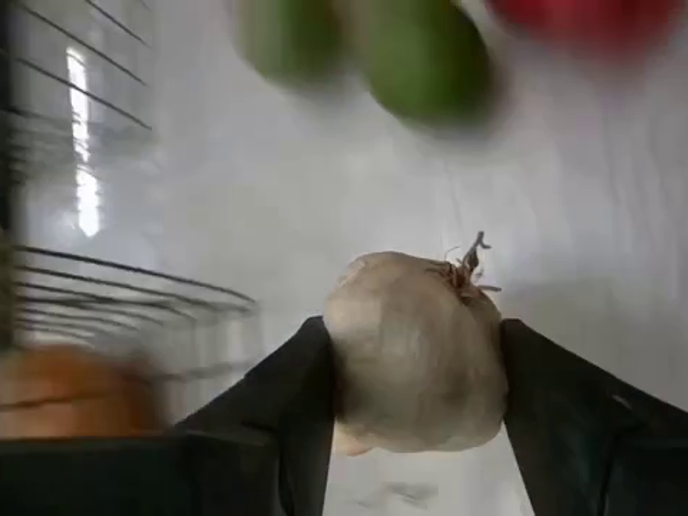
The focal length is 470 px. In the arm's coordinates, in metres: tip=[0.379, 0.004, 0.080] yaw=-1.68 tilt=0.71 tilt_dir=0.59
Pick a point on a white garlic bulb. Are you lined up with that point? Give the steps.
White garlic bulb: at (416, 351)
Spot straight below the gripper: (417, 343)
Error right in the image: about 0.007 m
Error up in the image: about -0.002 m
Image right, in the arm's axes = (cos(yaw), sin(yaw)) = (cos(-1.68), sin(-1.68)) = (-0.109, -0.994)
Image up, in the arm's axes = (-sin(yaw), cos(yaw)) = (0.994, -0.109)
Move = error right * image right + error up * image up = 0.007 * (-0.109, -0.994) + (-0.002) * (0.994, -0.109) = (-0.003, -0.007) m
New position = tip + move = (0.379, 0.004) + (-0.003, -0.007) = (0.376, -0.003) m
Length of the move = sqrt((-0.003)^2 + (-0.007)^2) = 0.008 m
Lined up (within 0.02 m)? 0.008 < 0.02, so yes
